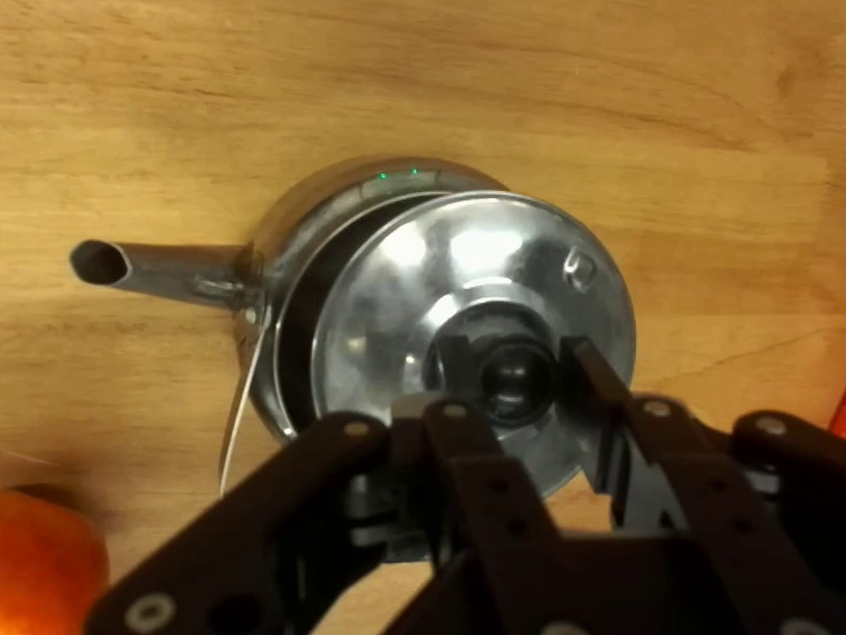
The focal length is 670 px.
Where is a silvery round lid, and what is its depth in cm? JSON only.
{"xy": [480, 269], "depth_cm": 17.7}
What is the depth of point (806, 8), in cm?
29.8
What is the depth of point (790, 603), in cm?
7.2
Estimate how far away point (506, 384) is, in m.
0.162
